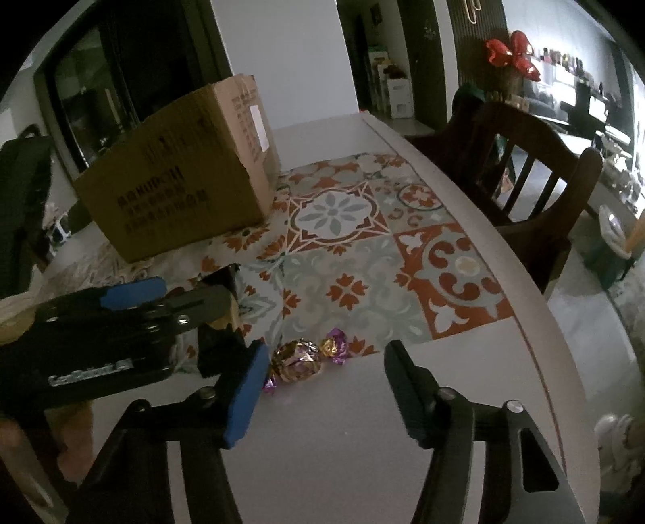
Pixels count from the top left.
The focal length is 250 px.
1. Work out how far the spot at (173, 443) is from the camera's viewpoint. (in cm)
11.2 centimeters.
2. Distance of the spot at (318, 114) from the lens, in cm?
112.1 centimeters.
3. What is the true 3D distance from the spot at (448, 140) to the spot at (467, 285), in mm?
428 millimeters.
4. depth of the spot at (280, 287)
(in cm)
18.3 centimeters.
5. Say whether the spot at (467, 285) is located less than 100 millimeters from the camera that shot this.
No.
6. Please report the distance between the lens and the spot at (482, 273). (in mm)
153 millimeters.
